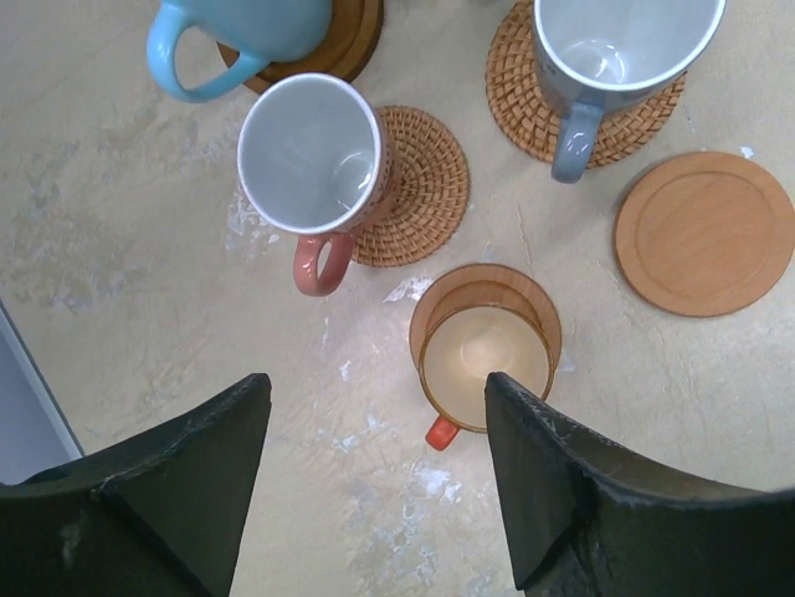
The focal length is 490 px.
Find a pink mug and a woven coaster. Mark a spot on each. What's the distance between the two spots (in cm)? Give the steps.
Pink mug: at (318, 171), depth ≈ 28.0 cm
Woven coaster: at (426, 214), depth ≈ 29.2 cm
Gap in the image plane ≈ 6.7 cm
Depth gap = 29.2 - 28.0 = 1.2 cm
Straight-line distance = √(gap in the image plane² + depth gap²) = √(6.7² + 1.2²) = 6.8 cm
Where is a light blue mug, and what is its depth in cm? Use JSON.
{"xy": [268, 31], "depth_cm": 24.8}
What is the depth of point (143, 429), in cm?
35.2
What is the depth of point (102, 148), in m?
0.342
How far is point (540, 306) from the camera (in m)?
0.280
